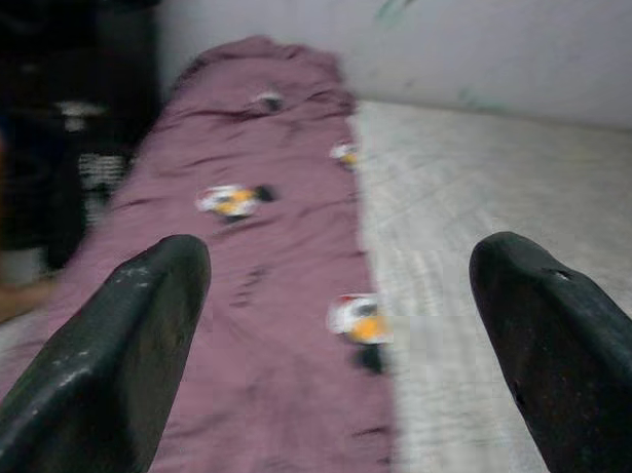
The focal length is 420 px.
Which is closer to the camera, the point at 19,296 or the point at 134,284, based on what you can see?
the point at 134,284

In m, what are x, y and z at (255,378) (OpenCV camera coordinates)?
(-0.069, 0.161, 0.473)

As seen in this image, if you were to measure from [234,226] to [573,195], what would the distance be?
2.563 ft

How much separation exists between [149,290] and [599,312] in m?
0.073

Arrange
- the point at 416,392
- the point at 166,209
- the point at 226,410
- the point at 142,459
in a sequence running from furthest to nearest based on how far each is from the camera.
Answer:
the point at 166,209 > the point at 416,392 > the point at 226,410 > the point at 142,459

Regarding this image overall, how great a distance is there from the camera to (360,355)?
0.515m

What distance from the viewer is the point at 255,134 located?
0.955 metres

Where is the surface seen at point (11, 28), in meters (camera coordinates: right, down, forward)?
(-0.638, -0.438, 0.866)

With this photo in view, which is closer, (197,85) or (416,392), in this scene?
(416,392)

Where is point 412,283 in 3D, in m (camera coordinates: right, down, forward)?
(0.152, 0.075, 0.659)

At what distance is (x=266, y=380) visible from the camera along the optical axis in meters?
0.471

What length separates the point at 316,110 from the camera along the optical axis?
1.077 metres

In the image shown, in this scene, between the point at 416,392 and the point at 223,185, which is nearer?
the point at 416,392

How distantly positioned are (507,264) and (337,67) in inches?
49.45

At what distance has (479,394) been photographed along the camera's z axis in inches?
20.16

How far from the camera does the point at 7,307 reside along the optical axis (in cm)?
92.9

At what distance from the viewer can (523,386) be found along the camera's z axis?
0.080m

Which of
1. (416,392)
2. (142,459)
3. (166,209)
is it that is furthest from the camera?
(166,209)

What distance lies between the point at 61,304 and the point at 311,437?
37.2 centimetres

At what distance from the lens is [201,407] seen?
0.439 m

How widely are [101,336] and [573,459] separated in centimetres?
7.6

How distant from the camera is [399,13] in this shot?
1.209 meters

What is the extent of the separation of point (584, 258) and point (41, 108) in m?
1.223
